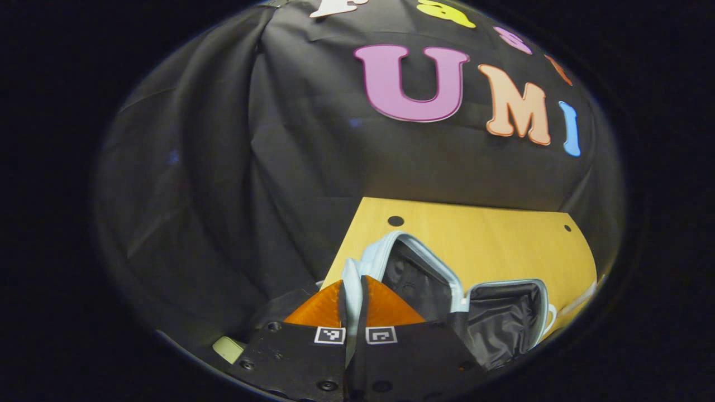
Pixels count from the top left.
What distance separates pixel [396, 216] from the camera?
56.5cm
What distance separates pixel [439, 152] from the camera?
49.4cm
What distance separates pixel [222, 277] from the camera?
44.6cm
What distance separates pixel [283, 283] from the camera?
67.4cm
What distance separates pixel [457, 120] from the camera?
41.3cm
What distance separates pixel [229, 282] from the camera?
47.1cm
